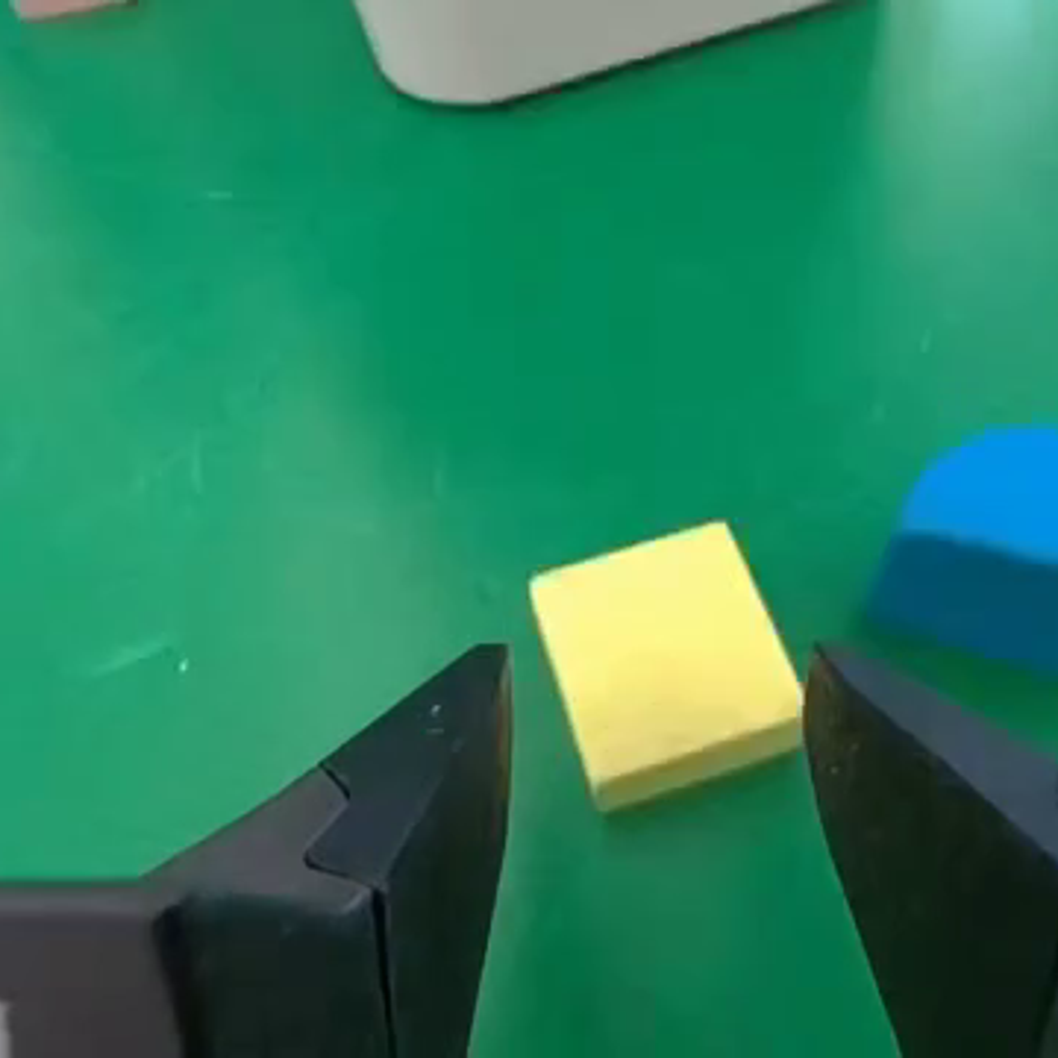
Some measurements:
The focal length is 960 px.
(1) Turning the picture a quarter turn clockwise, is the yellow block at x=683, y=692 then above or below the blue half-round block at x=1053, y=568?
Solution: above
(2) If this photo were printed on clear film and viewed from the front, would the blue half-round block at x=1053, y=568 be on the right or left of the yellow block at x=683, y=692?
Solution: right
